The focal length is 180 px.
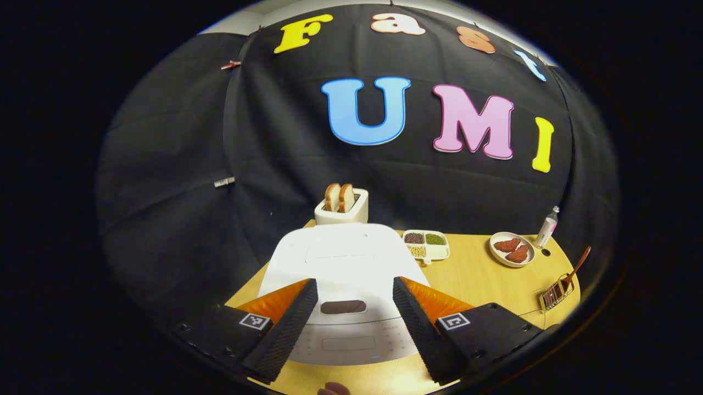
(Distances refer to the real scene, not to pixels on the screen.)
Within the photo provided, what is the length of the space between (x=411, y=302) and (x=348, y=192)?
45.4cm

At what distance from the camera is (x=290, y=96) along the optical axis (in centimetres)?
56.2

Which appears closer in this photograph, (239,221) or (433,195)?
(433,195)

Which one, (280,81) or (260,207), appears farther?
(260,207)

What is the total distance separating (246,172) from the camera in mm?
727

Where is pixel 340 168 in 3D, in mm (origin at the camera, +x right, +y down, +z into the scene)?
(-46, -141, 663)

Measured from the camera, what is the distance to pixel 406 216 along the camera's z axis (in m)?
0.696

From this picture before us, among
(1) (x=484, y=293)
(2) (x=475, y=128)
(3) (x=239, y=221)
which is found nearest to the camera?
(1) (x=484, y=293)

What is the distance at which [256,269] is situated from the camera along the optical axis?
0.870m

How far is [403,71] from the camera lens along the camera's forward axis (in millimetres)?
448

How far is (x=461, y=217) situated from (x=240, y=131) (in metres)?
1.086

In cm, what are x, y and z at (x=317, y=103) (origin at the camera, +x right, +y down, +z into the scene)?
(-13.1, -41.8, 56.4)

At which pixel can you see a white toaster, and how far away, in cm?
[344,219], 48.7 cm

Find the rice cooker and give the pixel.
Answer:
(343, 263)

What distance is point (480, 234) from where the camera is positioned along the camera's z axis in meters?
0.638

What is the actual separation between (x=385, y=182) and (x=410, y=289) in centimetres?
56.3

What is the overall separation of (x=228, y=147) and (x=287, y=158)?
33.7 cm

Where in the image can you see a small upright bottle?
(546,226)

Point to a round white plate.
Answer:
(511, 249)

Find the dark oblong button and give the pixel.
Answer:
(343, 306)

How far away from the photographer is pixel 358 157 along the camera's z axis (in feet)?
2.066

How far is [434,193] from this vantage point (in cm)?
62.9
